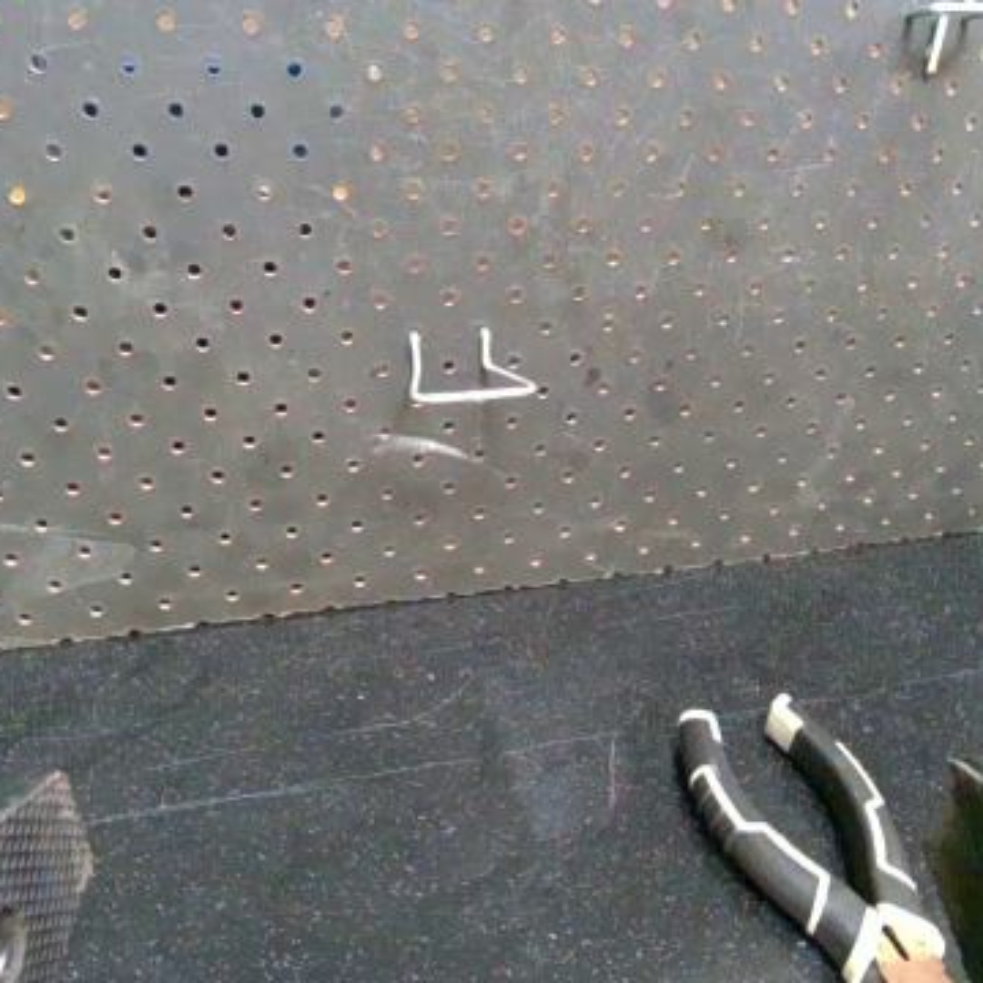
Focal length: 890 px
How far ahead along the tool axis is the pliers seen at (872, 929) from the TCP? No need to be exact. 0.10 meters.
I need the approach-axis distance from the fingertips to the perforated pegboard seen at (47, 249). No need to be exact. 0.22 meters.
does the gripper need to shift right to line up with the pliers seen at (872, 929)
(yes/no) Yes.
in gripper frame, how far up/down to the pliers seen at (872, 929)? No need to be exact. 0.14 meters down.
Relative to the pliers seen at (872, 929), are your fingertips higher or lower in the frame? Higher.
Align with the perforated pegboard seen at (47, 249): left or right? Left.
